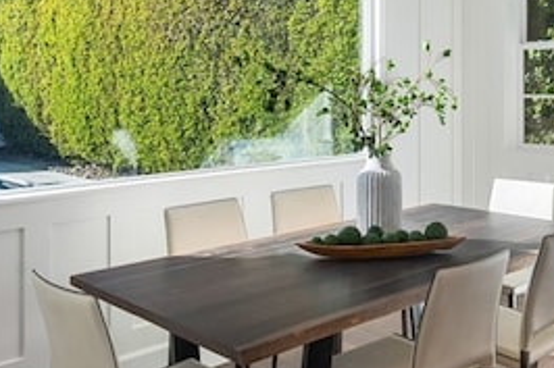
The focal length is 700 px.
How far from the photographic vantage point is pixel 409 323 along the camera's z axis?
3.40 m

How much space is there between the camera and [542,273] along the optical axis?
7.94 ft

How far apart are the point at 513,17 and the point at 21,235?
3.32 m

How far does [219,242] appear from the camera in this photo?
3104 millimetres

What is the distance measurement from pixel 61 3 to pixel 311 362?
6.88 feet

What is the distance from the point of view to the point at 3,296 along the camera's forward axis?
3.14 m

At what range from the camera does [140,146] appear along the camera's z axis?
3.64 metres

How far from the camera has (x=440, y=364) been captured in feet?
7.20

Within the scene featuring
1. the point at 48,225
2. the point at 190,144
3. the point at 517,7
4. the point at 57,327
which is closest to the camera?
the point at 57,327

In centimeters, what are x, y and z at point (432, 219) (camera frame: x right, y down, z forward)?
(74, 17, 329)

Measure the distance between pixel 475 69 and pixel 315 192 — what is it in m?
1.96

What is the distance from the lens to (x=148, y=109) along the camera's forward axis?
12.0 ft

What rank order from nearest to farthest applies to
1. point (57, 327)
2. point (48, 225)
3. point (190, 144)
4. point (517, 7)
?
point (57, 327)
point (48, 225)
point (190, 144)
point (517, 7)

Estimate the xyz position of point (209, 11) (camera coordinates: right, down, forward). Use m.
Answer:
(-0.35, -0.93, 3.80)

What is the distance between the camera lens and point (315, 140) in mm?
4372

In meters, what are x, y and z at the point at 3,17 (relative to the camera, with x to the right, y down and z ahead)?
(-1.16, -0.73, 3.17)

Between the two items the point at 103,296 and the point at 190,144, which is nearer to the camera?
the point at 103,296

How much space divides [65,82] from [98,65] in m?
0.17

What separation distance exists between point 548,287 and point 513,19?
106 inches

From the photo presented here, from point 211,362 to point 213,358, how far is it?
0.9 inches

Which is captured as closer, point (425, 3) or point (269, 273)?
point (269, 273)

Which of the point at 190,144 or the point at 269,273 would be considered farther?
the point at 190,144

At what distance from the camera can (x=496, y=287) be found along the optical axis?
88.8 inches
